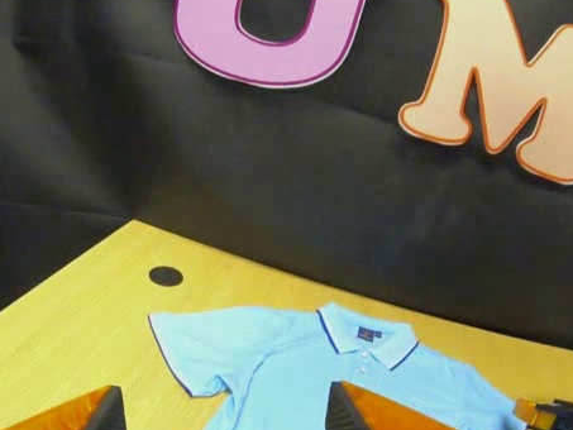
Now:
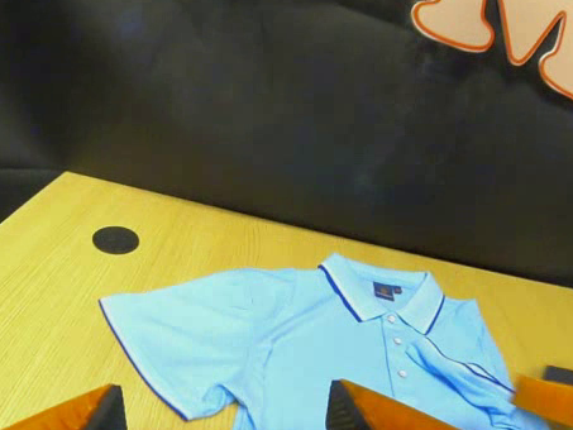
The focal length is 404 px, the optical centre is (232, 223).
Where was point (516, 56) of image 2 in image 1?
[493, 145]
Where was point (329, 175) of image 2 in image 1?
[335, 239]
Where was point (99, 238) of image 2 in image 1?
[153, 274]
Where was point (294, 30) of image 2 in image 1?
[309, 127]
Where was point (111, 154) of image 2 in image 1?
[171, 211]
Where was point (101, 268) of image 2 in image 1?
[151, 296]
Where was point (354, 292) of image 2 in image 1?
[339, 332]
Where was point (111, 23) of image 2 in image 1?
[175, 112]
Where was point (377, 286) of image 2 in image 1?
[361, 329]
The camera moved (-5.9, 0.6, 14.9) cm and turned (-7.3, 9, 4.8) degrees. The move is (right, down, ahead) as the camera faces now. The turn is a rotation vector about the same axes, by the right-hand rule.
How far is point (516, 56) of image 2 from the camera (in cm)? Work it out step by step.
In image 1: (493, 145)
Lens distortion: too large to triangulate
Depth ≈ 36.1 cm
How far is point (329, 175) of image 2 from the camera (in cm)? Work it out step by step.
In image 1: (335, 239)
Lens distortion: too large to triangulate
Depth ≈ 48.7 cm
